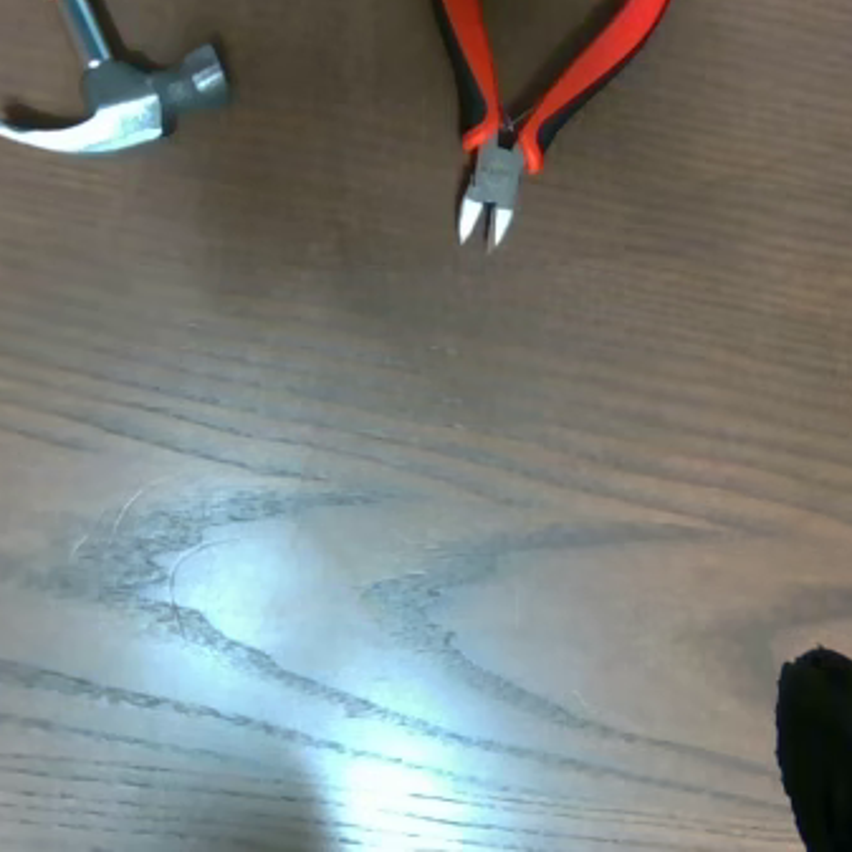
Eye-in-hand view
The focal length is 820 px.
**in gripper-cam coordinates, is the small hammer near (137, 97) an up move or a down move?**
Up.

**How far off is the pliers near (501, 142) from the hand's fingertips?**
179 mm.

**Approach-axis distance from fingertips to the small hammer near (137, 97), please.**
164 mm.

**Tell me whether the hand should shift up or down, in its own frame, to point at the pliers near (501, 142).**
Up.

